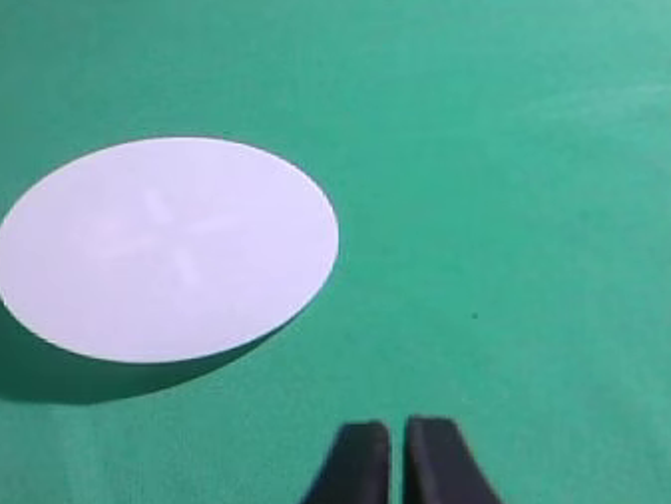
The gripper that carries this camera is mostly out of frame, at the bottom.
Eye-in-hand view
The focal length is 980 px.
measured fingertip distance to the plate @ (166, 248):
23.6 centimeters.
